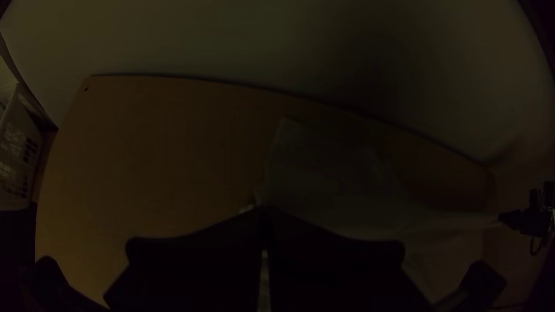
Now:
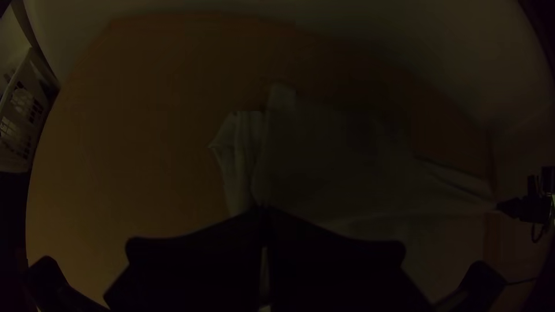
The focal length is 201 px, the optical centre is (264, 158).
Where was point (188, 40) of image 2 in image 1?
[171, 132]
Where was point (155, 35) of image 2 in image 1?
[134, 117]
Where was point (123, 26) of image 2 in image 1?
[100, 90]
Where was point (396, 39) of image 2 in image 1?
[419, 106]
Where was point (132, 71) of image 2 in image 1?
[113, 175]
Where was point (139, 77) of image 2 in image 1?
[121, 187]
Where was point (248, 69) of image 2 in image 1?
[245, 187]
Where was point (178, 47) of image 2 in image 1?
[160, 145]
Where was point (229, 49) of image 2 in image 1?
[222, 153]
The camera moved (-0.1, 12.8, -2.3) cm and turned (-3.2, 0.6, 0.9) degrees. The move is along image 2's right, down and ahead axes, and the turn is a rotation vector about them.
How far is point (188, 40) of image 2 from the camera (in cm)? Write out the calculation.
Match in image 1: (171, 132)
Lens distortion: too large to triangulate
Depth by eye ≈ 23.2 cm
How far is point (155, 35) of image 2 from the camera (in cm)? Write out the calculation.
Match in image 1: (134, 117)
Lens distortion: too large to triangulate
Depth by eye ≈ 23.0 cm
